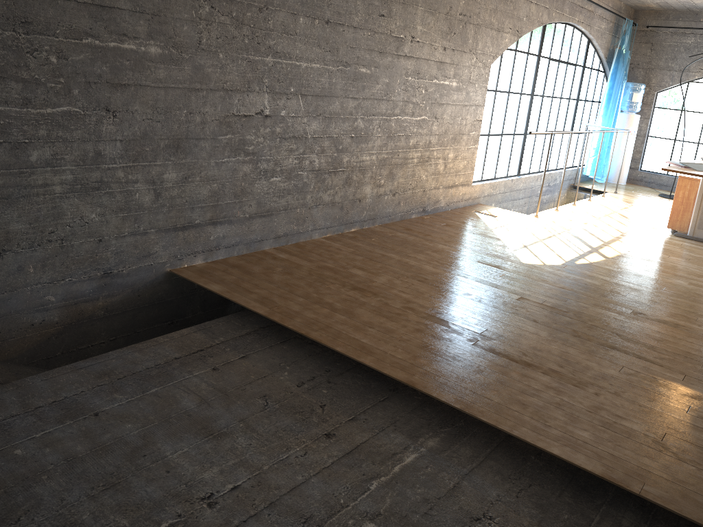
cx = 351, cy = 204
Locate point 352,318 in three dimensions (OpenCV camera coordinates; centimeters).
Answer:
(1, 56, 296)

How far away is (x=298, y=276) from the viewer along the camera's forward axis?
3.46 meters

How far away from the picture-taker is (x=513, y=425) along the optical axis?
2.19 metres

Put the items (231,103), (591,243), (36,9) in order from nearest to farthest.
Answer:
(36,9) < (231,103) < (591,243)

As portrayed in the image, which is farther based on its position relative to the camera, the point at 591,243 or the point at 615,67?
the point at 615,67

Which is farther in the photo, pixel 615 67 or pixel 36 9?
pixel 615 67

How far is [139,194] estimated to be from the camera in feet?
10.1

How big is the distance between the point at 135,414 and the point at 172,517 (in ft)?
1.75

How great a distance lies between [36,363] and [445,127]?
3.69 m

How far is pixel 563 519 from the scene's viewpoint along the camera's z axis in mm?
1847

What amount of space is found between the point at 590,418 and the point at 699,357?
1.07 metres

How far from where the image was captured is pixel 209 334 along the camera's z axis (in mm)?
2796

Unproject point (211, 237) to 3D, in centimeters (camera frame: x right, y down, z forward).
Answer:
(-81, 19, 352)

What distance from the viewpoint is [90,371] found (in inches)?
93.1

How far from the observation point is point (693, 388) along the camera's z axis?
2.65 meters

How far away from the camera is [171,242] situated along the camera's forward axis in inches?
130

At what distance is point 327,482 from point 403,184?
131 inches

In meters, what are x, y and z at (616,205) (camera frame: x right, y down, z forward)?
(3.09, 0.01, 7.08)

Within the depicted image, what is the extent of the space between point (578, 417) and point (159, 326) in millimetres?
2207

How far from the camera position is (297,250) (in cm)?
396

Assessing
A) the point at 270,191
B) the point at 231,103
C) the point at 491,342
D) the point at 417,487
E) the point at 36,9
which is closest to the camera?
the point at 417,487

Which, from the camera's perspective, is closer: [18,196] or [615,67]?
[18,196]

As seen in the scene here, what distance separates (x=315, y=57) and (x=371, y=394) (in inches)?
88.0
